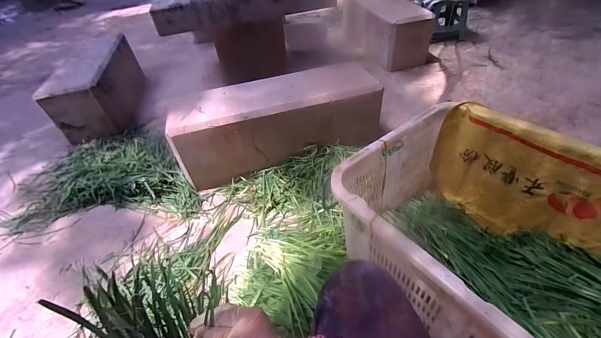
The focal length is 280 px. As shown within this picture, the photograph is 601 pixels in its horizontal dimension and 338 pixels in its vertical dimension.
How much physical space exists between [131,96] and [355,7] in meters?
1.552

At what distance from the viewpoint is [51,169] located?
1412mm

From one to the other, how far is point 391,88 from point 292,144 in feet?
2.639

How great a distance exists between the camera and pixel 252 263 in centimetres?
80.2

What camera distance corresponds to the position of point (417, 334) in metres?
0.356

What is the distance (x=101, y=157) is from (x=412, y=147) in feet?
4.584

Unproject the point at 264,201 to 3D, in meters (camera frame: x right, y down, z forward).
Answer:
(-0.135, 0.120, 1.050)

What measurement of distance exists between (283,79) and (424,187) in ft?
2.210

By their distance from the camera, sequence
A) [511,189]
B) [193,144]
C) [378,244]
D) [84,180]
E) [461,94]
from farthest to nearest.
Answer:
[461,94] → [84,180] → [193,144] → [511,189] → [378,244]

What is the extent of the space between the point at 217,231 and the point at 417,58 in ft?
4.895

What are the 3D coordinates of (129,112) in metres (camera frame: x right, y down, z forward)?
(-0.989, -0.329, 1.627)

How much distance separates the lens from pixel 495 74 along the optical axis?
4.992 ft

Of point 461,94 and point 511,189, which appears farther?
point 461,94

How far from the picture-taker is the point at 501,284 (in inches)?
26.55

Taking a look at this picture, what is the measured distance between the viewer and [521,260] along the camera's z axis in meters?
0.717

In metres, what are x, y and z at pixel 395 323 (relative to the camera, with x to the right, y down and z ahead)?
(0.118, 0.193, 0.351)

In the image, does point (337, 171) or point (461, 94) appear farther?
point (461, 94)

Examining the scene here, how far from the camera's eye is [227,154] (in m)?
1.069

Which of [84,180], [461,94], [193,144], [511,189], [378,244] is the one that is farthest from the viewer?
[461,94]

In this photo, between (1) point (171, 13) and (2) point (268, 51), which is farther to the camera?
(2) point (268, 51)

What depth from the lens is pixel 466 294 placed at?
40.7 centimetres

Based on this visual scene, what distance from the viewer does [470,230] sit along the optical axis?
30.99 inches

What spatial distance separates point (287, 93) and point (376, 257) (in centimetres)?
68.3
